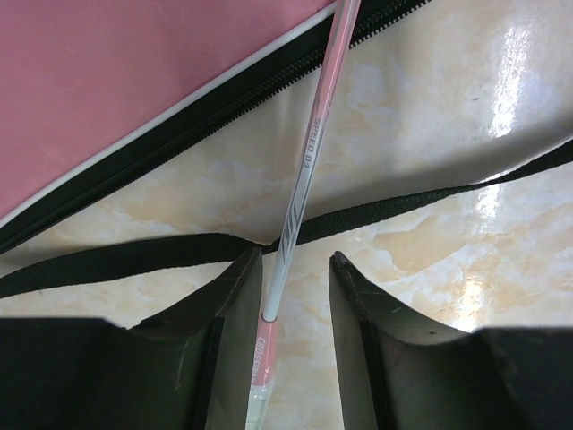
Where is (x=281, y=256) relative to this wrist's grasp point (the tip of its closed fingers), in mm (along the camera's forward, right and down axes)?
(6, -5, -1)

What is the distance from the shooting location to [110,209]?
0.18m

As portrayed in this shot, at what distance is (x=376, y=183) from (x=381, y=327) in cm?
9.3

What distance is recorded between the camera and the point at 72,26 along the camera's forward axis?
11.8 cm

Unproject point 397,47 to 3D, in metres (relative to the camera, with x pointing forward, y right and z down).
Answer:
(0.127, 0.039, -0.062)

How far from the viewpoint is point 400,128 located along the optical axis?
0.465 ft

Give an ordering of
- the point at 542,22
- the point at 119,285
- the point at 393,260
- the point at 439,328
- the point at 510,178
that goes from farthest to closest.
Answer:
1. the point at 119,285
2. the point at 393,260
3. the point at 510,178
4. the point at 542,22
5. the point at 439,328

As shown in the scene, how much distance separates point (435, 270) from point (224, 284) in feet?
0.38

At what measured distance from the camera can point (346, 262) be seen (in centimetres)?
12.8

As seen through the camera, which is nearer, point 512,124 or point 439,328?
point 439,328

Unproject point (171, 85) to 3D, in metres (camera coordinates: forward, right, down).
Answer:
(0.126, -0.043, -0.047)

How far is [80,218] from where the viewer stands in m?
0.18

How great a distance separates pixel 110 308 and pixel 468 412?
8.73 inches

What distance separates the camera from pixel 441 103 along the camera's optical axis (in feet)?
0.44

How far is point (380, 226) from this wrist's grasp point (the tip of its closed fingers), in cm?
4.7

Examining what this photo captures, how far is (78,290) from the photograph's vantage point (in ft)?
0.68

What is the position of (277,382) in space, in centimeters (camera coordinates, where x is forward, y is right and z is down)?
(23.1, -0.9, 11.0)

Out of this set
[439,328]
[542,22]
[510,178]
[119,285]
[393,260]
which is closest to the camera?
[439,328]

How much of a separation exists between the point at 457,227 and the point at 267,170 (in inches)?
3.59

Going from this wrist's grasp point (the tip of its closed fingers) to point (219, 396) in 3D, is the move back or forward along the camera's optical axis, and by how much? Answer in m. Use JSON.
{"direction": "back", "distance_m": 0.073}

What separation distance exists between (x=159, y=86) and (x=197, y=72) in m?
0.02

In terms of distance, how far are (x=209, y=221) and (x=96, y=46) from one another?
0.283ft

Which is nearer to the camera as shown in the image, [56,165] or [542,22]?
[542,22]

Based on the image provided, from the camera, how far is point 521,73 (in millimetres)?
127

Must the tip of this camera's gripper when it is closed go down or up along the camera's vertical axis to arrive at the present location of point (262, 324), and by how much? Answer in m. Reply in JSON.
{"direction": "down", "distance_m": 0.037}

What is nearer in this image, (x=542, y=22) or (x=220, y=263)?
(x=542, y=22)

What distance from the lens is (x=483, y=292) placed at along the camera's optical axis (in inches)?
7.00
